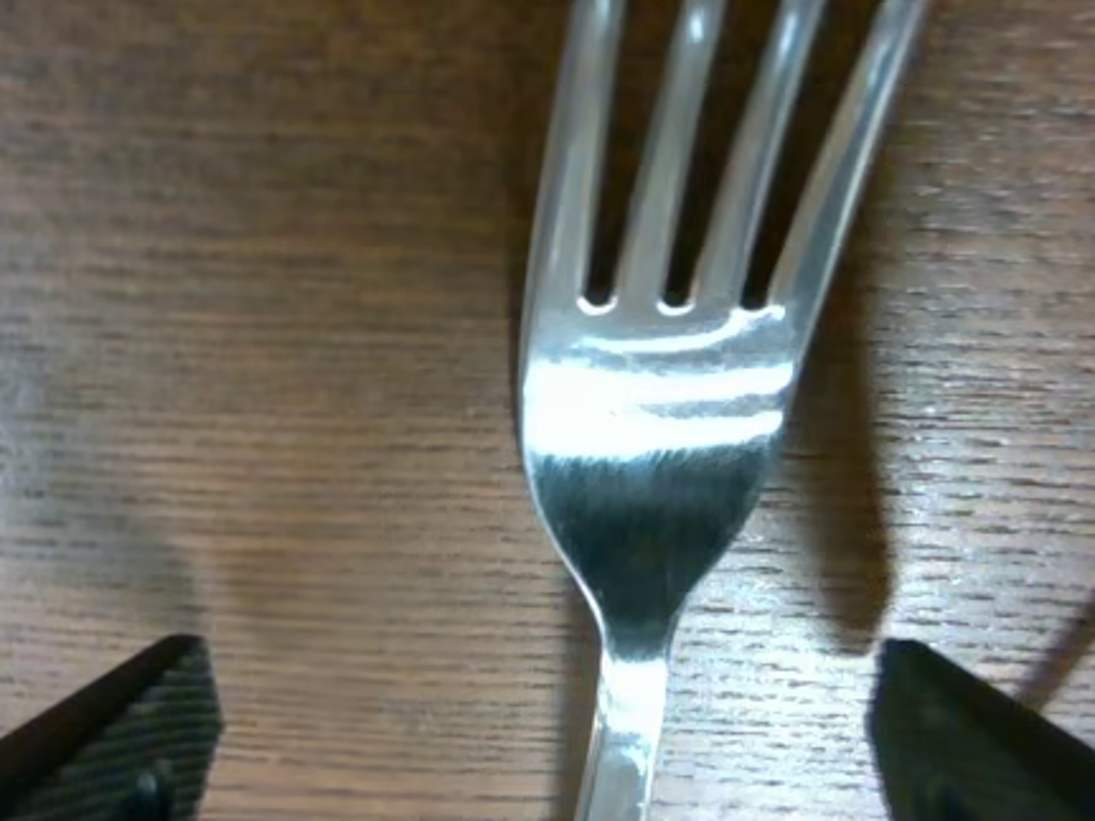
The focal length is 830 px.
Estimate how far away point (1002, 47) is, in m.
0.07
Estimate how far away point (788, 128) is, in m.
0.07
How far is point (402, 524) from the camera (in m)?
0.09
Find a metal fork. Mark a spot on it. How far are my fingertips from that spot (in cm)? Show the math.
Where the fingertips would meet: pixel (532, 678), depth ≈ 9.5 cm
Metal fork: pixel (656, 377), depth ≈ 7.5 cm
Ahead = object depth − fingertip depth = 7.5 − 9.5 = -2.0 cm
Right of the fingertips ≈ 1.1 cm
Down from the fingertips ≈ -3.5 cm
Distance = √(ahead² + right² + down²) = √((-2.0)² + 1.1² + (-3.5)²) = 4.2 cm
